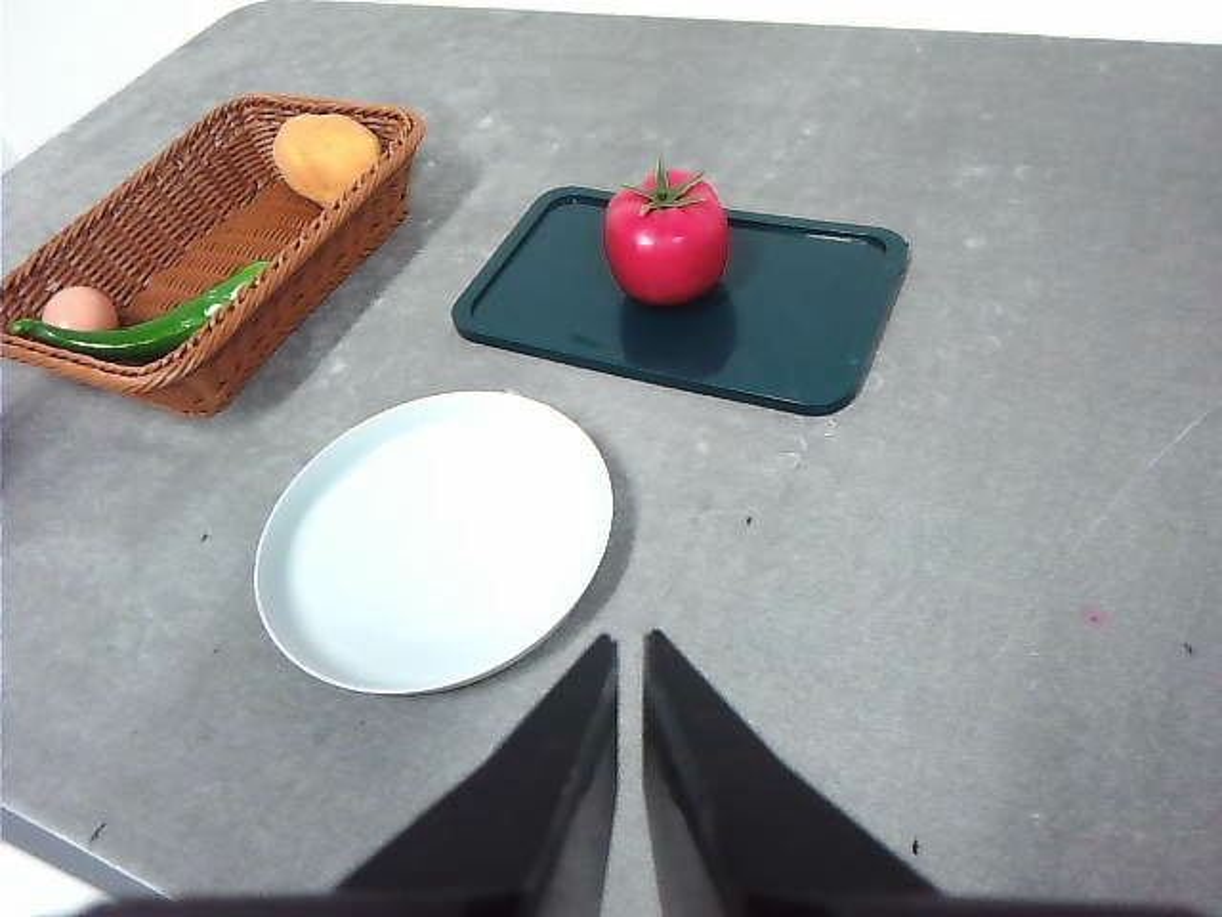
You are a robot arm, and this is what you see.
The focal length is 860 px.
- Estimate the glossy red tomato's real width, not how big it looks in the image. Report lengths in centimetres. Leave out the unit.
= 7.6
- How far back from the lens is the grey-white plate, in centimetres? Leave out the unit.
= 45.3
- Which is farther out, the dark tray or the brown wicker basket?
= brown wicker basket
